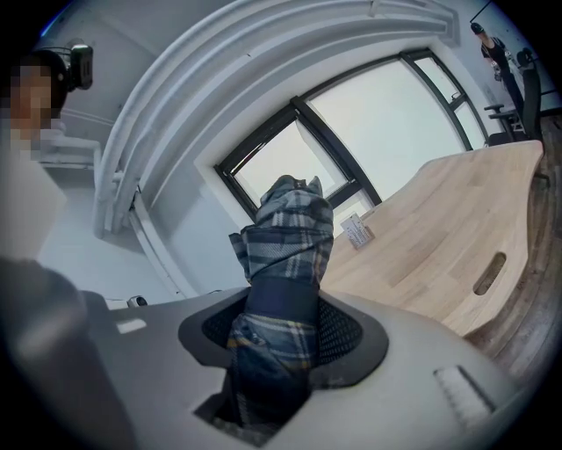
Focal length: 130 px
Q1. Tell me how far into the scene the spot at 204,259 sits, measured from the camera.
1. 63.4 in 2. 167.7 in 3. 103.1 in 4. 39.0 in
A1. 4.

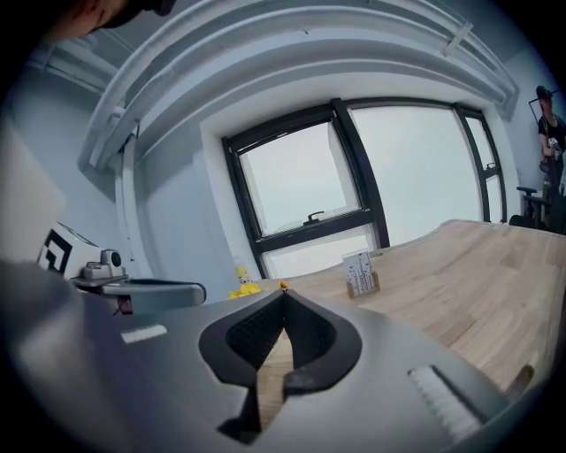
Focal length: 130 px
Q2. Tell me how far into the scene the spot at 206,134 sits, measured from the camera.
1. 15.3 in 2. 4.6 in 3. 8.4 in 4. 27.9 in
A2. 4.

